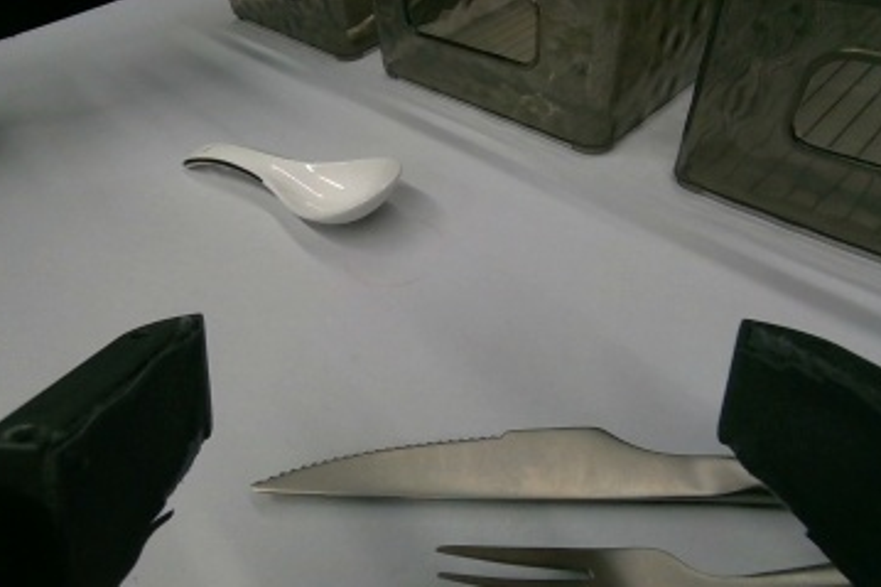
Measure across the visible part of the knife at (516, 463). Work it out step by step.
Real size ≈ 1.9 cm
Opposite edges: (516, 500), (517, 431)
Size in the image = sqrt((517 - 516)^2 + (500 - 431)^2) = 69 px
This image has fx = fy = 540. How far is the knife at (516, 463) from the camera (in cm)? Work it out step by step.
Depth = focal length * real size / size in the image = 540 * 1.9 / 69 = 14.9 cm
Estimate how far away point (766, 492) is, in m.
0.129
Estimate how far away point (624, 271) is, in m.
0.186
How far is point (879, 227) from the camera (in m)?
0.168
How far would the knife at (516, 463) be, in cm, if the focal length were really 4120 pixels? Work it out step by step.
Depth = focal length * real size / size in the image = 4120 * 1.9 / 69 = 113.4 cm
